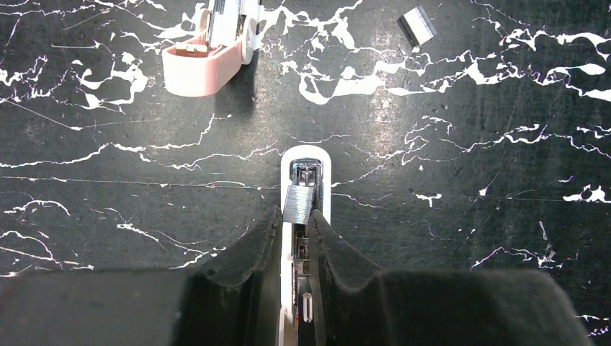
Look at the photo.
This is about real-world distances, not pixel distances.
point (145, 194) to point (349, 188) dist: 127 mm.
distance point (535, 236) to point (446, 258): 59 mm.
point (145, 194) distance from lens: 193 mm.
